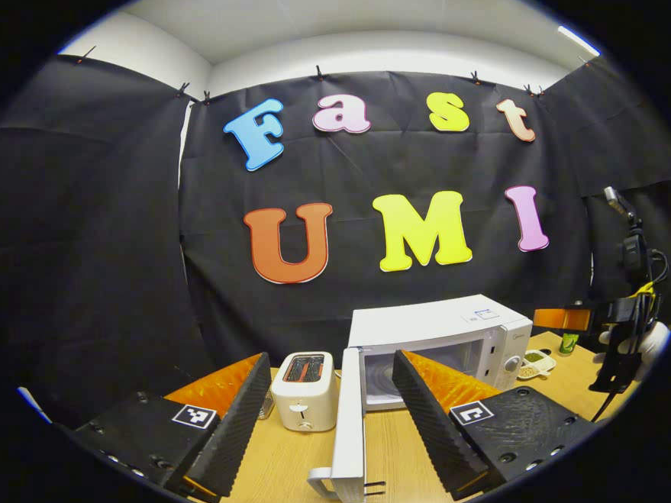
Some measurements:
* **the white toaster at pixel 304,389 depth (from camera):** 39.0 cm
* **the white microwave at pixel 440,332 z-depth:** 41.8 cm
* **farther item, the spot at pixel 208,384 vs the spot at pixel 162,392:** The spot at pixel 162,392
